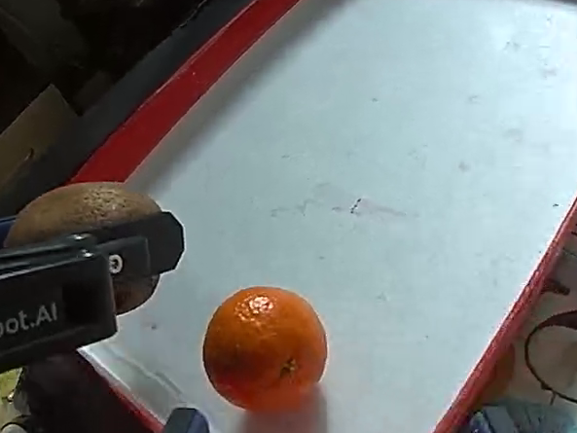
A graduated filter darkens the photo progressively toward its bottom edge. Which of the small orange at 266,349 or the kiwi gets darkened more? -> The small orange
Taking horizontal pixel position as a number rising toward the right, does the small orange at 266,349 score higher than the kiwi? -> Yes
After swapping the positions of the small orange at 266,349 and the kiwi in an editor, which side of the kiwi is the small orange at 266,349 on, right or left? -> Left
